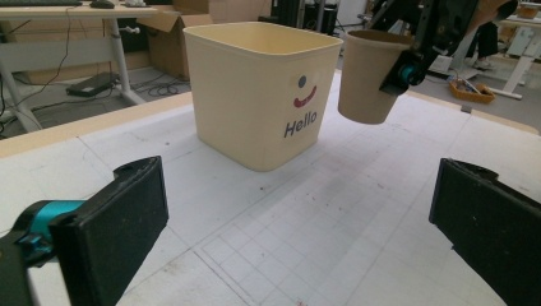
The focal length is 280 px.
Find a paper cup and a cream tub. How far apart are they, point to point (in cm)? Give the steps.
Paper cup: at (369, 77), depth ≈ 27.0 cm
Cream tub: at (264, 89), depth ≈ 28.6 cm
Offset across the image ≈ 10.3 cm
Depth offset = 28.6 - 27.0 = 1.6 cm
Distance = √(offset across the image² + depth offset²) = √(10.3² + 1.6²) = 10.4 cm
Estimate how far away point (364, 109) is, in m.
0.289
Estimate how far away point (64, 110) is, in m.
1.645
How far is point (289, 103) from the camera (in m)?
0.306
